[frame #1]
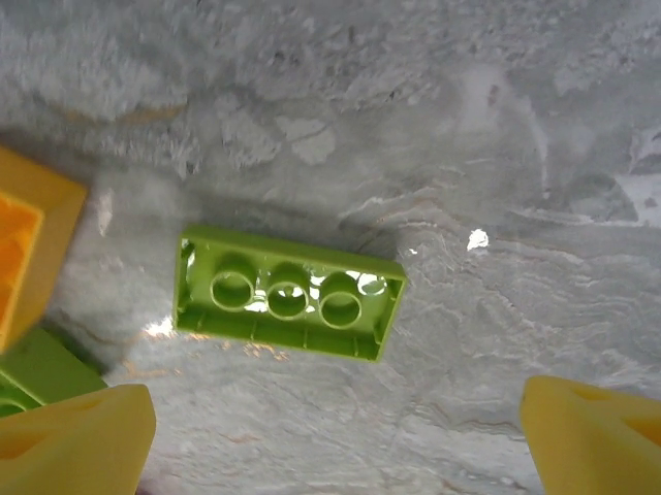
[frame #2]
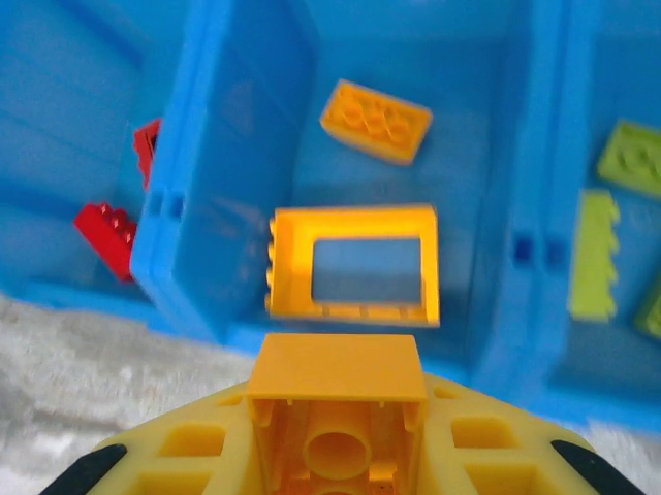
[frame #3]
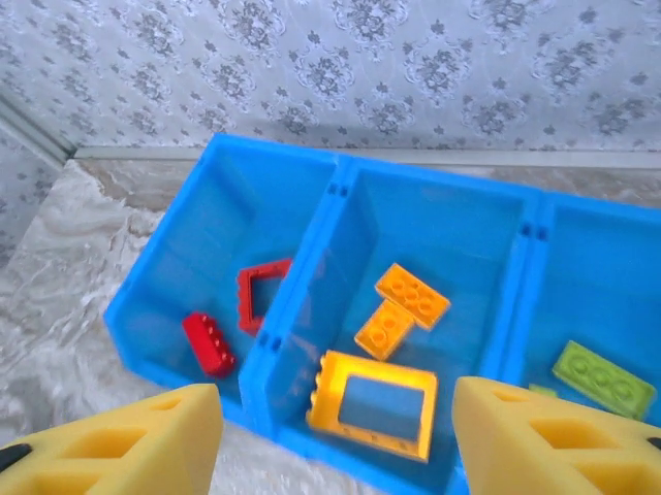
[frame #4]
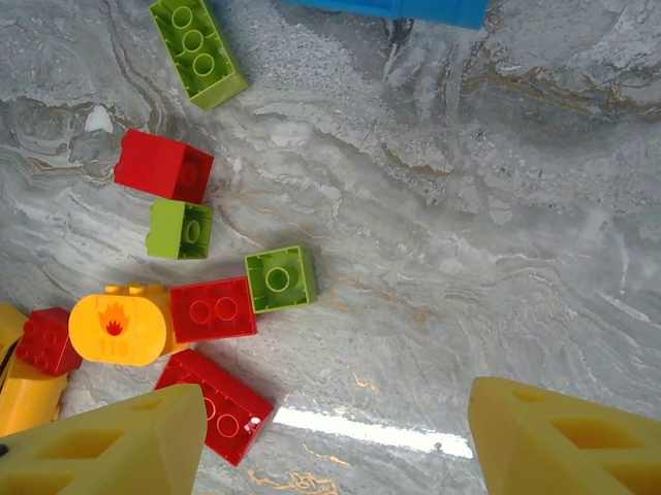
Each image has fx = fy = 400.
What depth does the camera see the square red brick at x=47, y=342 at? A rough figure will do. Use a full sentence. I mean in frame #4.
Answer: Looking through the camera, the square red brick at x=47, y=342 is about 243 mm away.
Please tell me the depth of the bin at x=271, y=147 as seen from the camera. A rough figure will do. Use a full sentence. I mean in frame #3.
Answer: The camera is separated from the bin at x=271, y=147 by 375 mm.
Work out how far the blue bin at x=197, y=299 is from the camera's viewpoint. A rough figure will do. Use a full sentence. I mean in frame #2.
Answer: Looking through the camera, the blue bin at x=197, y=299 is about 190 mm away.
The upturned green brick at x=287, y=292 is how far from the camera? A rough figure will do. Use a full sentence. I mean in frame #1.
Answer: The photo places the upturned green brick at x=287, y=292 at a depth of 122 mm.
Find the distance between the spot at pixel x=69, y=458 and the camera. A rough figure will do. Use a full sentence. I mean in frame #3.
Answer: From where the picture was taken, the spot at pixel x=69, y=458 is about 61 mm away.
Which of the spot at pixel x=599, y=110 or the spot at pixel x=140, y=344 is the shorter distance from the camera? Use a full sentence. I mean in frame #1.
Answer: Between the spot at pixel x=599, y=110 and the spot at pixel x=140, y=344, the one more in the foreground is the spot at pixel x=599, y=110.
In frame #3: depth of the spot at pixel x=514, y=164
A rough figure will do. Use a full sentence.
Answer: The spot at pixel x=514, y=164 lies at roughly 453 mm from the camera.
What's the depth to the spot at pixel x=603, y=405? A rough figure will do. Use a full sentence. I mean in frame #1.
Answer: The range from the camera to the spot at pixel x=603, y=405 is 74 mm.
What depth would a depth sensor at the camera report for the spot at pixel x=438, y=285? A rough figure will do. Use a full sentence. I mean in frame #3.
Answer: From the lens, the spot at pixel x=438, y=285 is about 390 mm away.
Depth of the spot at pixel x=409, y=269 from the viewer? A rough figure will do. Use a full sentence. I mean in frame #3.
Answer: Seen from the camera, the spot at pixel x=409, y=269 lies at a depth of 404 mm.
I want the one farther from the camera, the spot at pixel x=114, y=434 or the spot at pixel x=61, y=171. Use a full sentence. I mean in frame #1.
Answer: Between the spot at pixel x=114, y=434 and the spot at pixel x=61, y=171, the more distant from the lens is the spot at pixel x=61, y=171.
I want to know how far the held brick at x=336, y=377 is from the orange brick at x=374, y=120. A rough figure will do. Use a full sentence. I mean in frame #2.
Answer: The held brick at x=336, y=377 and the orange brick at x=374, y=120 are 212 mm apart.
